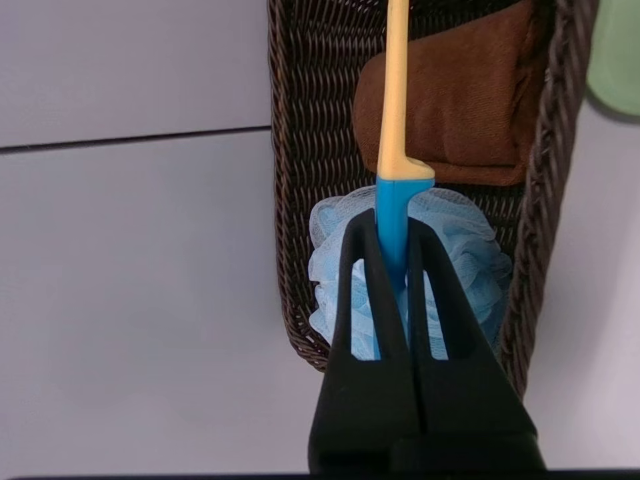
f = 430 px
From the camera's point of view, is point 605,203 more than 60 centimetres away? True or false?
False.
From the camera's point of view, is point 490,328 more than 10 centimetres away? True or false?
True.
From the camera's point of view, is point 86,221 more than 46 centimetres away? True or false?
False.
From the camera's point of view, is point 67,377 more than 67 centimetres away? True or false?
False.
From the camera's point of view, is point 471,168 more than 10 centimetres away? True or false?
True.
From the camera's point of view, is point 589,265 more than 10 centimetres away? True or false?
True.
